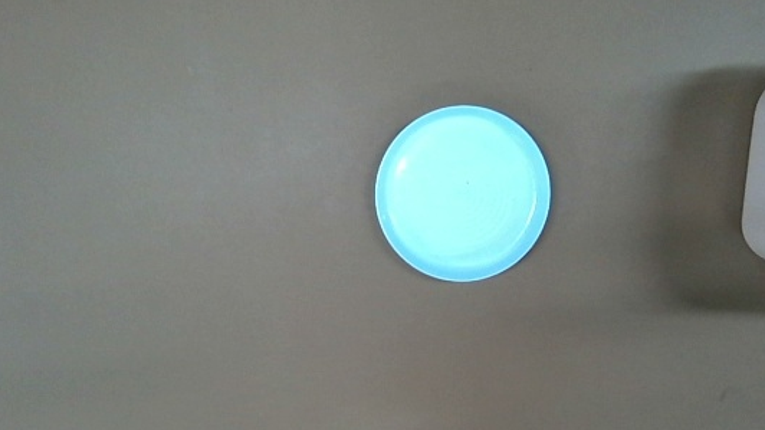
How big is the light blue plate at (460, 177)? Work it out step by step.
Real size: about 18.4 cm
Opposite edges: (463, 107), (463, 281)
Size in the image = 281 - 107 = 174 px
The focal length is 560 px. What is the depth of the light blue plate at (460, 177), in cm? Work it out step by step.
Depth = focal length * real size / size in the image = 560 * 18.4 / 174 = 59.2 cm
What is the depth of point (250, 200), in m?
0.628
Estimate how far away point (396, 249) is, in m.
0.612
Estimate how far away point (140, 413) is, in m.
0.685
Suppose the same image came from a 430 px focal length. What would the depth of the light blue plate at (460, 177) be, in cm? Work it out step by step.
Depth = focal length * real size / size in the image = 430 * 18.4 / 174 = 45.5 cm
